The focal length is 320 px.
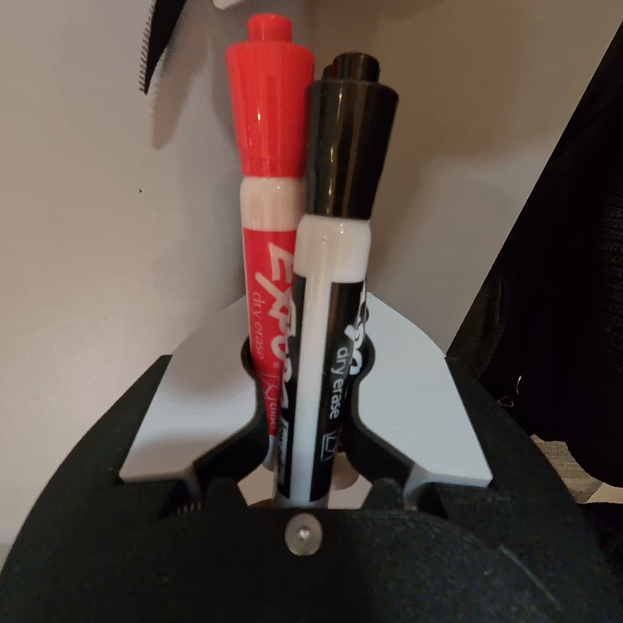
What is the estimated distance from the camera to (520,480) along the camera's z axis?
2.40 inches

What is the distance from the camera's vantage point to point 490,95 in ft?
0.435

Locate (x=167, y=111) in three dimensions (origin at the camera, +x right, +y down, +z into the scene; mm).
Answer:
(-50, -68, 110)

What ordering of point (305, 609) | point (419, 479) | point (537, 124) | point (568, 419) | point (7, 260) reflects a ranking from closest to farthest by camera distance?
point (305, 609), point (419, 479), point (7, 260), point (537, 124), point (568, 419)

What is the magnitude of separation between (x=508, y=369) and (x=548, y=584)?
0.883 feet

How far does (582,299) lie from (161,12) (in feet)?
0.853

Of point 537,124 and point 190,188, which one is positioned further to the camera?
point 537,124

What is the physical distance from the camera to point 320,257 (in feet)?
0.220

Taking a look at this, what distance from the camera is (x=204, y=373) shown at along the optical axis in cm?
8.6

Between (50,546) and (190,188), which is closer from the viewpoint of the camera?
(50,546)

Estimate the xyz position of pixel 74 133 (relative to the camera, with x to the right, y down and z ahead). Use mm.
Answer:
(-79, -59, 106)

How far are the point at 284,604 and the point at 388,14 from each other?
0.535ft

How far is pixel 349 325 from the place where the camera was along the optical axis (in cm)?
7.4

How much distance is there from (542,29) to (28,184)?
199 millimetres

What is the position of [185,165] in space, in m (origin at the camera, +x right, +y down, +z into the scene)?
(-0.047, -0.054, 0.118)

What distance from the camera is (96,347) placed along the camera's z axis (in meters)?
0.138

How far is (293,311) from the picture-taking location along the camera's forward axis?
0.075 m

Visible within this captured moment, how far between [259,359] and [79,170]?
9.3 centimetres

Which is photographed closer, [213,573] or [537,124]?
[213,573]

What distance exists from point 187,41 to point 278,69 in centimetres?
6.7

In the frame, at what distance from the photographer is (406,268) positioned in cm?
15.8

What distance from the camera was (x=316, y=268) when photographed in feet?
0.223

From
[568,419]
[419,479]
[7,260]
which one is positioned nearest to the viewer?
[419,479]
